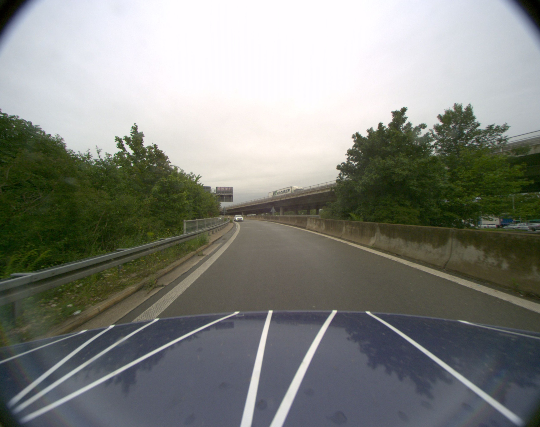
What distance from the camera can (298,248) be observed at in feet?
29.5

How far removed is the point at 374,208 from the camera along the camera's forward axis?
35.1 feet

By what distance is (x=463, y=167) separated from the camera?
1330 cm

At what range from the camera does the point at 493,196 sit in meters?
10.2

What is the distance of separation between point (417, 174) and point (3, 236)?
14.2 metres

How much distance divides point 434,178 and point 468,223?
601cm

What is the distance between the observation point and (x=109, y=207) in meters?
6.61

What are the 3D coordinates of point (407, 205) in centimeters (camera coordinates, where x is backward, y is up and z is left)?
(-926, 48, -666)

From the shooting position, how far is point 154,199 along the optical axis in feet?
41.3

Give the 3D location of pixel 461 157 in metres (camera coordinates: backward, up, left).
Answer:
(-11.23, 3.44, -11.26)

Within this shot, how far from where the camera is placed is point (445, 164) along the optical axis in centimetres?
1232

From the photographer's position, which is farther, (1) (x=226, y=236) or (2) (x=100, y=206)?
(1) (x=226, y=236)

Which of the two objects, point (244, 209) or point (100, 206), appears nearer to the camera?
point (100, 206)

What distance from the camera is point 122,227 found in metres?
7.50

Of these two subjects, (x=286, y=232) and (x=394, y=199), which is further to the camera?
(x=286, y=232)

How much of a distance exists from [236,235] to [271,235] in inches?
128

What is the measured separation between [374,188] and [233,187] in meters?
48.2

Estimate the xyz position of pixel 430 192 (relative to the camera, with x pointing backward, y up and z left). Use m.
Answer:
(-9.28, 1.14, -7.80)

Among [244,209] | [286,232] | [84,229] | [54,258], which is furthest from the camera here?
[244,209]

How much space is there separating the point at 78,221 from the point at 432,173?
1450 cm

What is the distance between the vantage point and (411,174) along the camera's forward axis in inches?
368

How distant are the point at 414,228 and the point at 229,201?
49348 mm

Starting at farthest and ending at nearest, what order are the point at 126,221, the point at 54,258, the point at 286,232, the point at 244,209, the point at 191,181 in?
the point at 244,209 > the point at 191,181 > the point at 286,232 > the point at 126,221 > the point at 54,258
